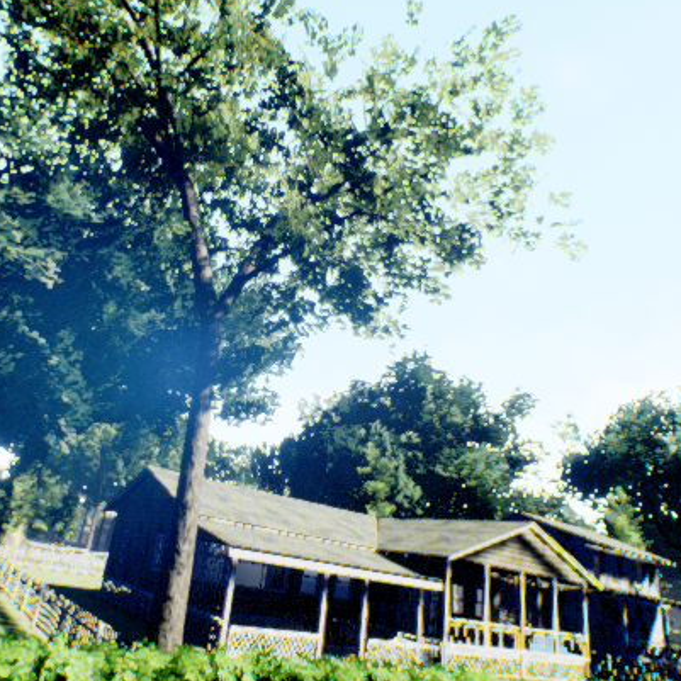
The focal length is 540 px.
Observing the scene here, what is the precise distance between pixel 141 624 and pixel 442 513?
47220 mm

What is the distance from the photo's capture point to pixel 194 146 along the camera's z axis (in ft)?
59.3

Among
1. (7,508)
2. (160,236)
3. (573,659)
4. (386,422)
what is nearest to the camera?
(573,659)

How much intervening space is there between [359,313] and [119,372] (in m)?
37.4

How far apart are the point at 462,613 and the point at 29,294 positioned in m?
39.1

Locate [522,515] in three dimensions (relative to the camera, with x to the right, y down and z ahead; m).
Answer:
(15.07, 14.97, 48.36)

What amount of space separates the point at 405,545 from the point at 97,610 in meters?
14.3

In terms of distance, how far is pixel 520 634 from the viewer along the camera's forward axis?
84.1 ft

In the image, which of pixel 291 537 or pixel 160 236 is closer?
pixel 291 537

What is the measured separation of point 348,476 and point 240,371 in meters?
18.7

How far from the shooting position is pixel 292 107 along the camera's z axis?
51.6 ft

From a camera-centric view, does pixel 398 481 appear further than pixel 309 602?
Yes

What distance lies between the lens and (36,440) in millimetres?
45731

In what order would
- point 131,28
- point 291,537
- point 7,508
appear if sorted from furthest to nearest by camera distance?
point 7,508, point 291,537, point 131,28

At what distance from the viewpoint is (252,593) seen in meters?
21.8

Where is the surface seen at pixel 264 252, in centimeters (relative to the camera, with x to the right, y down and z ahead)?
(-202, -224, 1384)

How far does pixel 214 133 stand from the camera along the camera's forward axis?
676 inches

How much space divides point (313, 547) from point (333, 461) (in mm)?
36200

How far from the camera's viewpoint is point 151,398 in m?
48.5

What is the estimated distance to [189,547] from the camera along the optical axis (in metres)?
10.7

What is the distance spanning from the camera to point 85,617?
40.5 ft

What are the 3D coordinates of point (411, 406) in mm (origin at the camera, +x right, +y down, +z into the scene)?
(8340, 8279, 68644)

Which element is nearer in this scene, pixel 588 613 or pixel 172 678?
pixel 172 678
